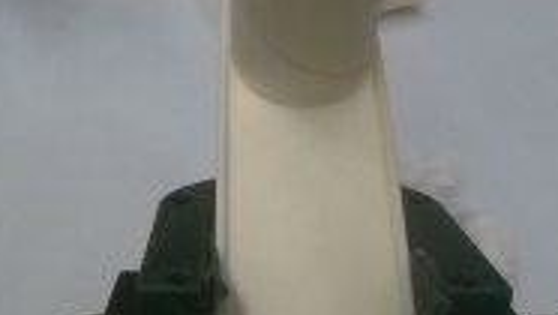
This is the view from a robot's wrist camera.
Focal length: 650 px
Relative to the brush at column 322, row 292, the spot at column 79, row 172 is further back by 7.4 inches.
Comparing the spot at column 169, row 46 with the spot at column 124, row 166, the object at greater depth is the spot at column 169, row 46.
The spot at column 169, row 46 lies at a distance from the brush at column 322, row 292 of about 10.3 inches.
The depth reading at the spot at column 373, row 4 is 3.7 inches.
